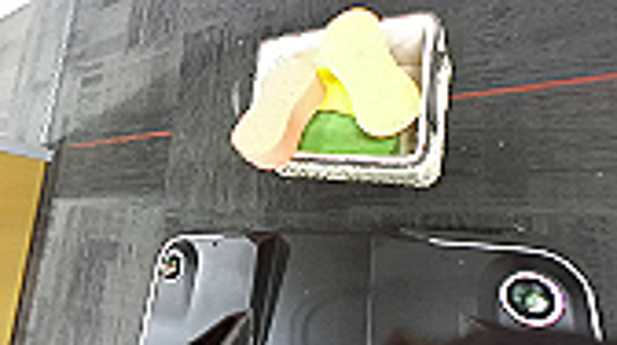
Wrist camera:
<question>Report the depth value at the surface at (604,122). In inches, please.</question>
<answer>21.7in</answer>
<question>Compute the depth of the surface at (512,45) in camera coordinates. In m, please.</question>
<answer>0.646m</answer>
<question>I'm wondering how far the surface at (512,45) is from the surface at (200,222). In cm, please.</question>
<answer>87.9cm</answer>
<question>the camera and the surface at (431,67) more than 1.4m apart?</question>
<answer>Nope</answer>
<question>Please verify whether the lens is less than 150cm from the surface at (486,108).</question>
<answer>Yep</answer>
